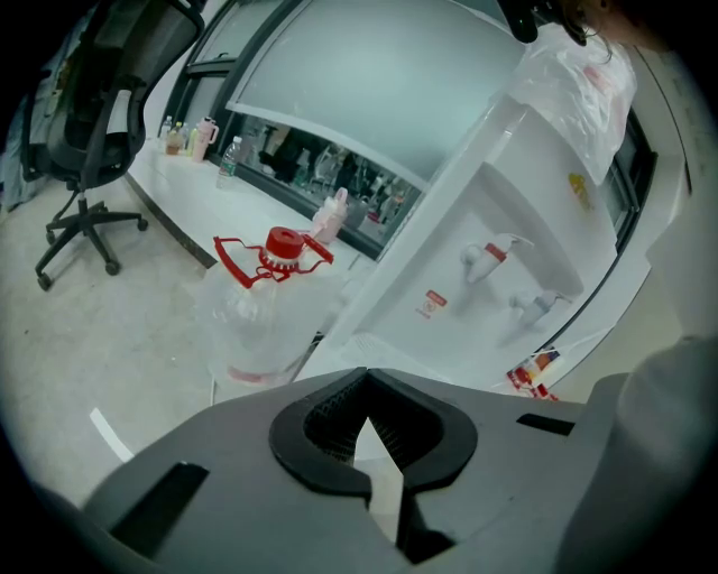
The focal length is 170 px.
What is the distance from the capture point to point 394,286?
0.793ft

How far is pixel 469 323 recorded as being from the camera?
23.8 centimetres

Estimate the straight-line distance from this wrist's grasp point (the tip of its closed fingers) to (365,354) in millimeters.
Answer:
167

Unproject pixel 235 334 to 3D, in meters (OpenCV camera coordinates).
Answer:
(-0.218, 0.084, 0.243)

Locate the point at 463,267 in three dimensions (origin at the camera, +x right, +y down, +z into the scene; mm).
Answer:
(134, -24, 206)

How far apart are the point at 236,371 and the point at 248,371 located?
3.3cm

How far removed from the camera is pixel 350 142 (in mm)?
647

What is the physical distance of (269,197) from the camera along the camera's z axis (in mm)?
730

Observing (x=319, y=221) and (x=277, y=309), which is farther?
(x=319, y=221)

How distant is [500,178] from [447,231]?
8.5 centimetres

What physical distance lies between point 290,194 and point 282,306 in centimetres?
73.1

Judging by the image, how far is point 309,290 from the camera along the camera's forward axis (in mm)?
307

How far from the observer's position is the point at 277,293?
25.9 centimetres

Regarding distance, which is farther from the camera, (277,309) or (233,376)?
(233,376)

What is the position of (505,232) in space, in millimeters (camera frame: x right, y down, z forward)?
(171, -63, 163)

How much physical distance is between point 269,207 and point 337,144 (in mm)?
447

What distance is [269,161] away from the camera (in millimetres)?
837

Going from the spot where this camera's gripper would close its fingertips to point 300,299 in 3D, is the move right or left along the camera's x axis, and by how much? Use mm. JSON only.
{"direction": "left", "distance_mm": 121}

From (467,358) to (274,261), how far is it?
0.38 meters

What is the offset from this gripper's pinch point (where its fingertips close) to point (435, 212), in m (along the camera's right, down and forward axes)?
(0.070, -0.131, 0.055)

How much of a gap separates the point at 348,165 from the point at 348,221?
301 millimetres

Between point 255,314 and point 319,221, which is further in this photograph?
point 319,221

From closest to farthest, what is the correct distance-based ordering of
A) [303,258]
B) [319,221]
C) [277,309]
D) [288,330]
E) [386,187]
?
[277,309]
[288,330]
[303,258]
[319,221]
[386,187]

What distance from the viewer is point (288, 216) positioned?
68.5cm

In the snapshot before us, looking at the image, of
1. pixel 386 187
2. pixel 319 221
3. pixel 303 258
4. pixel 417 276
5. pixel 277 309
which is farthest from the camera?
pixel 386 187

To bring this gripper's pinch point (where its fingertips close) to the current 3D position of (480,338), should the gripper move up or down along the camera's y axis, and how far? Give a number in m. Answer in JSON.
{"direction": "down", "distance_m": 0.035}

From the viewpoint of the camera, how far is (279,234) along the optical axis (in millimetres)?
260
